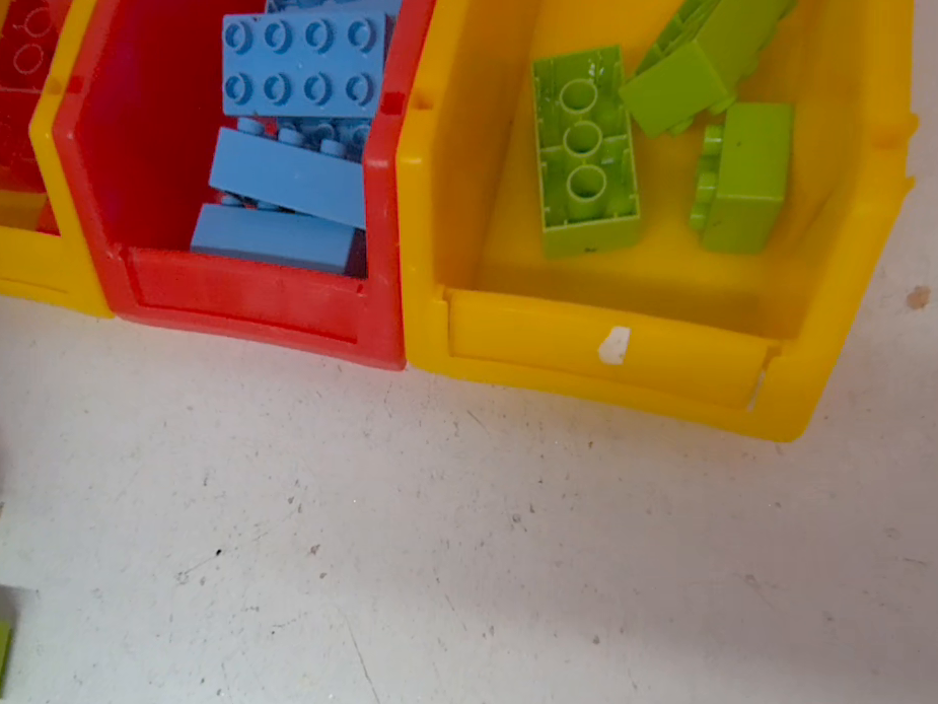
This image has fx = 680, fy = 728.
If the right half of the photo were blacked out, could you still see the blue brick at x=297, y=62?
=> Yes
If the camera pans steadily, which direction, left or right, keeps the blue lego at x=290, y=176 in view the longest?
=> Left
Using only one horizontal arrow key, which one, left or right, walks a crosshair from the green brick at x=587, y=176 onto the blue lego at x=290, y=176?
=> Left
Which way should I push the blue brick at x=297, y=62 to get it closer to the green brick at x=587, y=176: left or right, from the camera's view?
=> Right
